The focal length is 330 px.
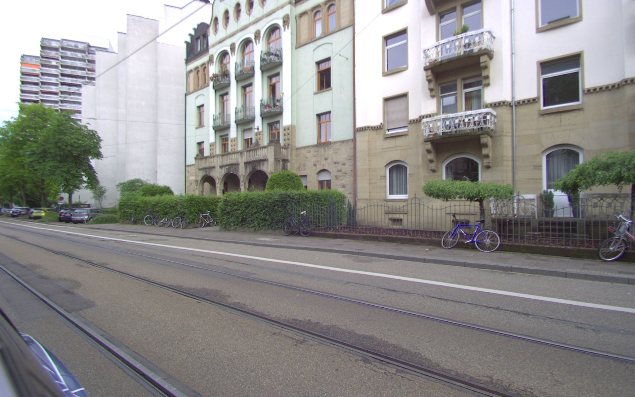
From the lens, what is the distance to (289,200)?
15.1m

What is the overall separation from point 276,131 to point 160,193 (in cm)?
1149

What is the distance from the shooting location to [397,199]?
1849cm

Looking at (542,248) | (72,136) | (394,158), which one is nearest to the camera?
(542,248)

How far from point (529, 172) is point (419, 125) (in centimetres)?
553

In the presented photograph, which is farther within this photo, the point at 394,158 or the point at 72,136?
the point at 72,136

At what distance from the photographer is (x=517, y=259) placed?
847 centimetres

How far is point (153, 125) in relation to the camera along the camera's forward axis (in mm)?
43593

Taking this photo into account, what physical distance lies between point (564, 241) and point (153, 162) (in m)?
44.5

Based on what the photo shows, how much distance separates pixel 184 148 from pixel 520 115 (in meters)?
33.9

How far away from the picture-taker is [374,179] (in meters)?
19.1

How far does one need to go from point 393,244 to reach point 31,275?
9.90 m

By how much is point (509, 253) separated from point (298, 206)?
8.97 m

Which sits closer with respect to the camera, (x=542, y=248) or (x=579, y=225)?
(x=542, y=248)

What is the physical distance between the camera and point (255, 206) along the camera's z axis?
1652 centimetres

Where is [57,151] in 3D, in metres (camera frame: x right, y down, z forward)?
(-27.87, -4.83, 35.99)

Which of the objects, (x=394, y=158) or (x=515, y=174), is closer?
(x=515, y=174)

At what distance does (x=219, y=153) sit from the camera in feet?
93.8

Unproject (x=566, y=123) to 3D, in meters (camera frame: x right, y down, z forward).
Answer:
(10.39, -2.94, 13.52)

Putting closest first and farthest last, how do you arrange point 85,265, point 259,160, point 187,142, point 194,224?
point 85,265
point 194,224
point 259,160
point 187,142

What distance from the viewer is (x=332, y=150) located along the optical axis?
69.1 ft

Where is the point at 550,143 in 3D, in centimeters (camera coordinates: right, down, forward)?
(999, -221, 1384)

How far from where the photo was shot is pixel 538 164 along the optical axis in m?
14.1
